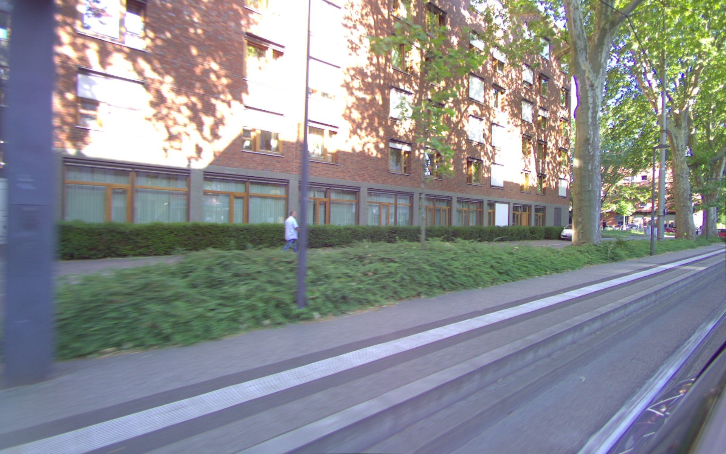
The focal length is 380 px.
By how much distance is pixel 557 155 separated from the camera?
37.5 metres

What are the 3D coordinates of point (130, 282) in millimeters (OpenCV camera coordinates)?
(-2475, 629, 4074)

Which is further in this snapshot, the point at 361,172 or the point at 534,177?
the point at 534,177

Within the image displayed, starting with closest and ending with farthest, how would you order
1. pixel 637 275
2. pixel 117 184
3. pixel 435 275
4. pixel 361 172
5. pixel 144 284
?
pixel 144 284
pixel 435 275
pixel 637 275
pixel 117 184
pixel 361 172

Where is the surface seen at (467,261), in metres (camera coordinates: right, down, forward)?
(2.17, 0.74, 7.41)

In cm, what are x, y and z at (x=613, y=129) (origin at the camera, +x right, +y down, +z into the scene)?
(2620, -916, 3850)

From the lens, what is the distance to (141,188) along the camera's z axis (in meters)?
14.2

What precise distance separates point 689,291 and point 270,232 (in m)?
12.7

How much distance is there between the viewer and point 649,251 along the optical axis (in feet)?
49.6

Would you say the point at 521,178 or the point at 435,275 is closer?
the point at 435,275

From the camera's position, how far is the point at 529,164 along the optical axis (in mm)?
33748

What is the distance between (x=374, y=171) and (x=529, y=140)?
19.4 m

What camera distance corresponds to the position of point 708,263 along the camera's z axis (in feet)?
36.9

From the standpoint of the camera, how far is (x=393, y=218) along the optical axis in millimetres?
22972

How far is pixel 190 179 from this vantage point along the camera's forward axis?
1494 cm

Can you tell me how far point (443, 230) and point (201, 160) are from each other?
13.9 metres

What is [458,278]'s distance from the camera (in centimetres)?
681

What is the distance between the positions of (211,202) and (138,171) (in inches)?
112

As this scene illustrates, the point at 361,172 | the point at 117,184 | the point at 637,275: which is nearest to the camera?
the point at 637,275

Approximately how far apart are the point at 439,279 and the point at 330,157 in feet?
47.7

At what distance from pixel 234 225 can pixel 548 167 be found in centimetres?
3217

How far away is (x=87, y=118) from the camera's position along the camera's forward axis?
13.2m

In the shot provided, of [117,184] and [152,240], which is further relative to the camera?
[117,184]
